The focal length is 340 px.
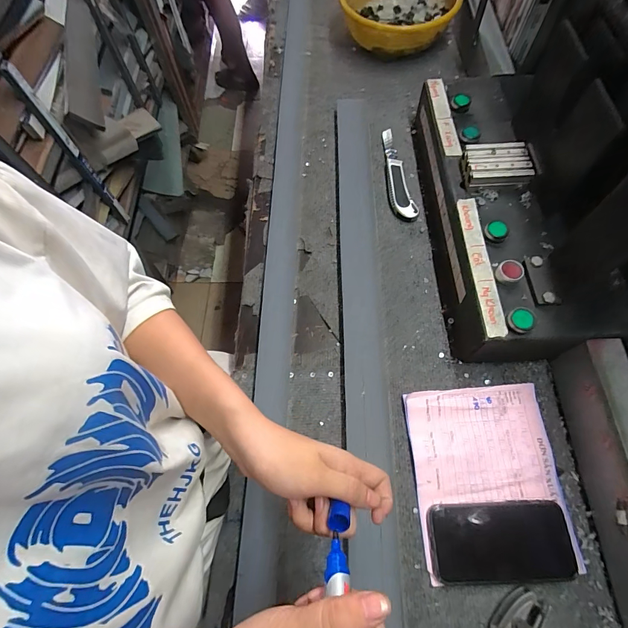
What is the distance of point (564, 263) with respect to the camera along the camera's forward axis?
1.162 ft

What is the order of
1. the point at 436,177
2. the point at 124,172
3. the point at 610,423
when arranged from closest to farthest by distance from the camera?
the point at 610,423 < the point at 436,177 < the point at 124,172

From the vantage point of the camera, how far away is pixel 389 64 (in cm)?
67.2

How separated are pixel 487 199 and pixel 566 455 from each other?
1.075 ft

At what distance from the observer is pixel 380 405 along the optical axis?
42.3cm

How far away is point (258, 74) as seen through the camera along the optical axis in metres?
2.05

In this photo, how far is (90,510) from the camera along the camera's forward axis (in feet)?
0.70

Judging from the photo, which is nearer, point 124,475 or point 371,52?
point 124,475

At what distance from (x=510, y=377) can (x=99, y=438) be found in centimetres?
43.7

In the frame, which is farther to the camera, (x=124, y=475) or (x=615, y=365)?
(x=615, y=365)

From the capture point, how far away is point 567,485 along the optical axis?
0.38 m

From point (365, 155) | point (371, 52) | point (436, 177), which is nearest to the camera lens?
point (436, 177)

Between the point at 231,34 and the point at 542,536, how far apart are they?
8.021 feet

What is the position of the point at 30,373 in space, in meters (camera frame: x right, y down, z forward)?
(-0.139, 0.029, 0.177)

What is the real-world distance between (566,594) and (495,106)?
2.041 feet

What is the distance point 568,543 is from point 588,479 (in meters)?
0.07

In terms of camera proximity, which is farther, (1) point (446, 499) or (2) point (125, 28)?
(2) point (125, 28)

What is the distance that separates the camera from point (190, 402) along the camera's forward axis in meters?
0.30

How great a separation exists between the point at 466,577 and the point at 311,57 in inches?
35.51

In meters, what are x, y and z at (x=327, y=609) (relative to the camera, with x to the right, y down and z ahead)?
(0.008, 0.158, 0.184)

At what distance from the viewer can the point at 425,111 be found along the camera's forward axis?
1.803 ft

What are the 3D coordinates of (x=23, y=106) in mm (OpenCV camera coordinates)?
(-612, -440, 761)

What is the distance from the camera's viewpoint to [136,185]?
1286mm
